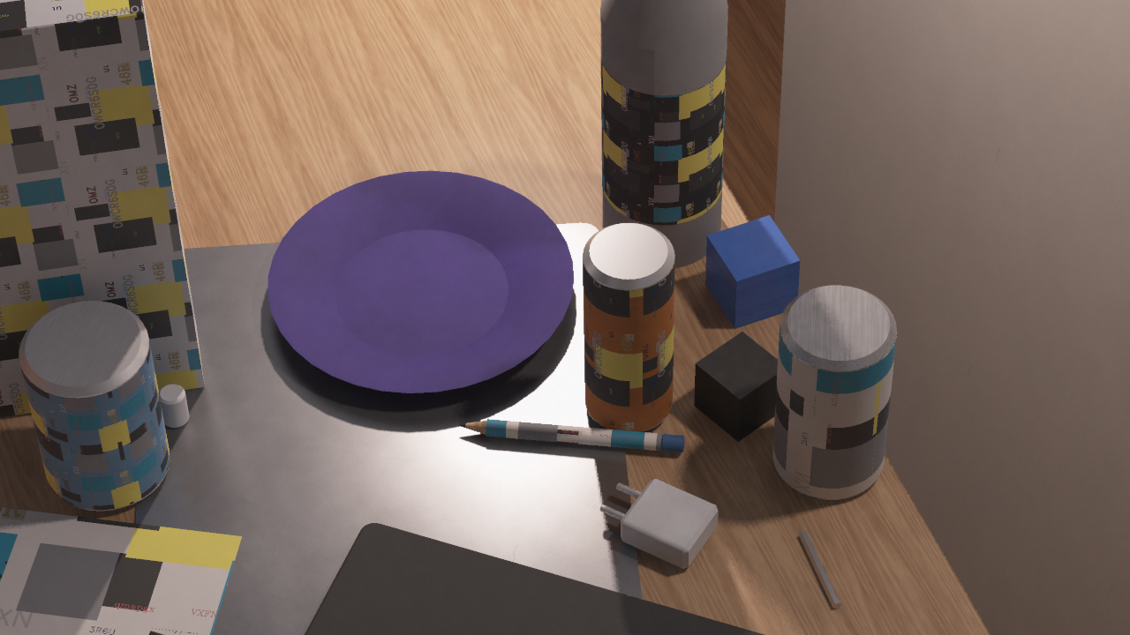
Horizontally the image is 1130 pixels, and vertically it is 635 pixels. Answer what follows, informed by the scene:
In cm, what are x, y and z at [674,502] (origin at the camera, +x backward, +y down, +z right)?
(-168.7, 10.7, 6.3)

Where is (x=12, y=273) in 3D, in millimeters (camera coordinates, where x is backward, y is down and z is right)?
(-1679, -25, -319)

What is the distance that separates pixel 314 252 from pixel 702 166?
254mm

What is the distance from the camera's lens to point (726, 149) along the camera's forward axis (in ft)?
10.436

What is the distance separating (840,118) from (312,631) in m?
0.905

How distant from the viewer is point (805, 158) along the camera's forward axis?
250.4 centimetres

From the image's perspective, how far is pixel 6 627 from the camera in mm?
1658

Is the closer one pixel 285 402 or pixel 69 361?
pixel 69 361

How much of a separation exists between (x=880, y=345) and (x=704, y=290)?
0.220 m

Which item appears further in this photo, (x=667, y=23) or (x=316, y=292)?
(x=316, y=292)

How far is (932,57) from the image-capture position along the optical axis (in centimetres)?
216.2

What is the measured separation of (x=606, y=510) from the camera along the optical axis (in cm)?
169.4

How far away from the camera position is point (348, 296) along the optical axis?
71.80 inches

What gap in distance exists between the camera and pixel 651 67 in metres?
1.718

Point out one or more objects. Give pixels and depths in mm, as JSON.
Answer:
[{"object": "can", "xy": [95, 405], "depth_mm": 1642}]

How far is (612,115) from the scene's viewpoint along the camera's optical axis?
1.768m

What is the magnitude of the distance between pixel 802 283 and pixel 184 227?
34.03 inches

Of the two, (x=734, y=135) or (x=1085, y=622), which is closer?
(x=1085, y=622)
